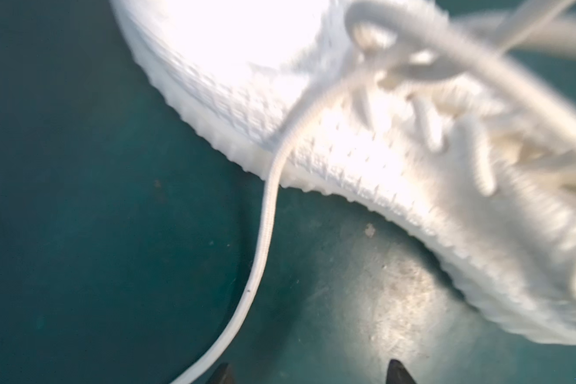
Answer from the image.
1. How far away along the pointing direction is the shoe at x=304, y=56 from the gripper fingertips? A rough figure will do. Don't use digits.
Five centimetres
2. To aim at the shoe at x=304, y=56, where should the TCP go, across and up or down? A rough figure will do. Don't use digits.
Zero centimetres left; eight centimetres up
